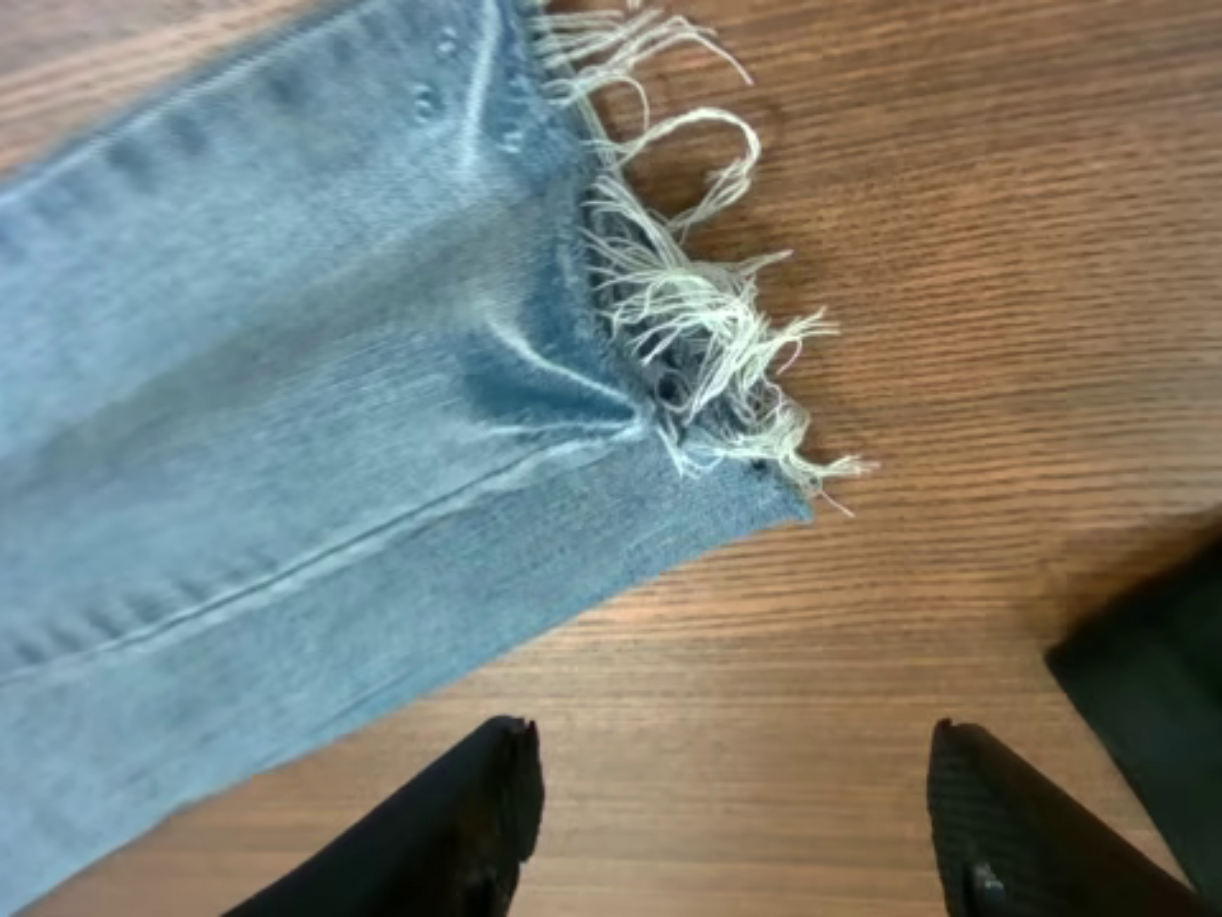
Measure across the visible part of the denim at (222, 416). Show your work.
Real span ≈ 15.8 cm
Opposite edges: (84, 137), (371, 717)
Span in the image = √((371 − 84)² + (717 − 137)²) = 647 px
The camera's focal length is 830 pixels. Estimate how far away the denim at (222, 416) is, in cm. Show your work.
Depth = focal length × real span / span in the image = 830 × 15.8 / 647 = 20.3 cm
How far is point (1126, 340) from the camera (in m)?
0.15
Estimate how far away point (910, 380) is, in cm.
16.5
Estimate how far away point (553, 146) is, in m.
0.16
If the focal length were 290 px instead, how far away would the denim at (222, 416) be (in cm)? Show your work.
Depth = focal length × real span / span in the image = 290 × 15.8 / 647 = 7.1 cm
